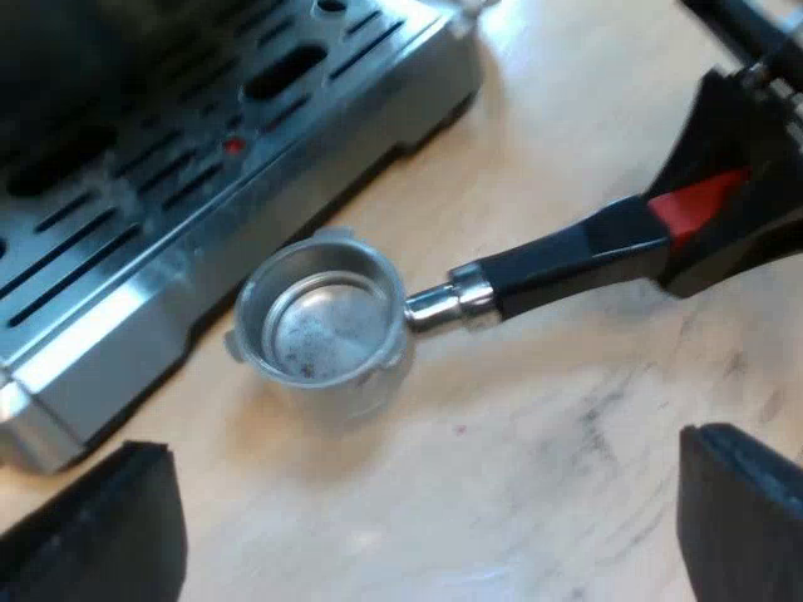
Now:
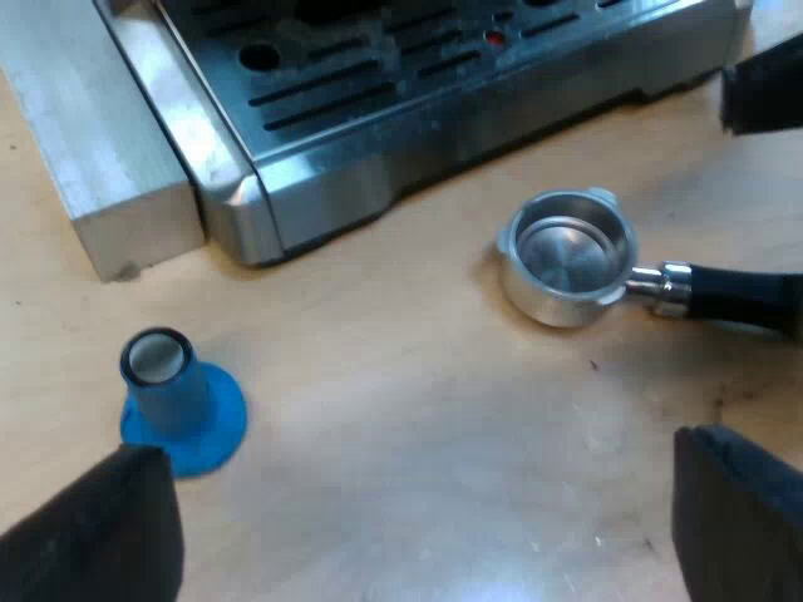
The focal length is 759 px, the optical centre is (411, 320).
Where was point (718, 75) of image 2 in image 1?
[475, 99]
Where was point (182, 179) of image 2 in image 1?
out of view
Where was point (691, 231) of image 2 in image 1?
hidden
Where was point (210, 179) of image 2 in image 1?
out of view
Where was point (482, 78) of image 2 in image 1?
[233, 188]
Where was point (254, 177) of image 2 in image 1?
[12, 384]
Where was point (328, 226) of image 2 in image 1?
[124, 397]
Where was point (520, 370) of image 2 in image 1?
[384, 465]
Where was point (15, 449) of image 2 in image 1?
out of view
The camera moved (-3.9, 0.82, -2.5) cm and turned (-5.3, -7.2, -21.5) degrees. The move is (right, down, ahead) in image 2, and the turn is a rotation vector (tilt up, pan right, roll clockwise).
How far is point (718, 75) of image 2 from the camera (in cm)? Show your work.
Same point in image 1: (475, 99)
Lens distortion: small
With the camera's turn undone = (475, 99) rotated by (5.3, 7.2, 21.5) degrees = (669, 75)
Disparity in x = 669 - 718 = -49 px
Pixels from centre = 669 - 411 = 258 px
Depth = (focal length · move right - pixels from centre · move ahead) / disparity = (759 · (-3.9) - 258 · (-2.5)) / (-49) = (-2960.1 - (-645)) / (-49) = -2315.1 / (-49) = 47.2 cm
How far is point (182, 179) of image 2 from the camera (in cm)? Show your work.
Same point in image 1: out of view, so can't triangulate
Depth by eye ≈ 32.7 cm
